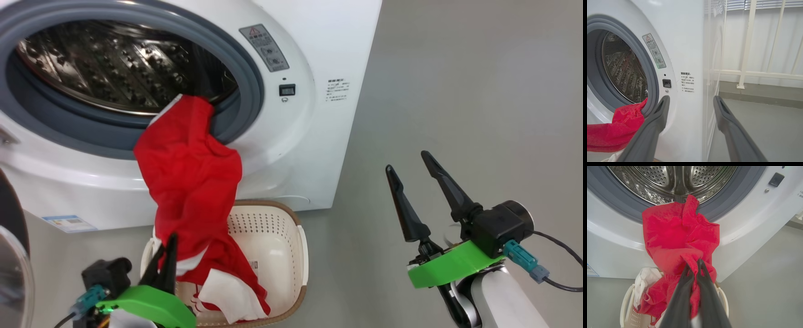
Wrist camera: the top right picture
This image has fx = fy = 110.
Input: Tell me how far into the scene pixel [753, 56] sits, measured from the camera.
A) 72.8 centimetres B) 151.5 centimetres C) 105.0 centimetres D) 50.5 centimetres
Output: C)
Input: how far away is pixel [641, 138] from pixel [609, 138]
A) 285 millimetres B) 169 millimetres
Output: A)
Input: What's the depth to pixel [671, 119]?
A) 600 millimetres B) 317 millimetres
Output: B)
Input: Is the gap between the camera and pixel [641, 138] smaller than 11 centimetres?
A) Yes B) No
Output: A)
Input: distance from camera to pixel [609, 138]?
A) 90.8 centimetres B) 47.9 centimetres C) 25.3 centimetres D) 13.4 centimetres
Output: C)
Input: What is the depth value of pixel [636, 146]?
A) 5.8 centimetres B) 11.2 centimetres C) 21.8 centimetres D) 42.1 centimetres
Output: A)
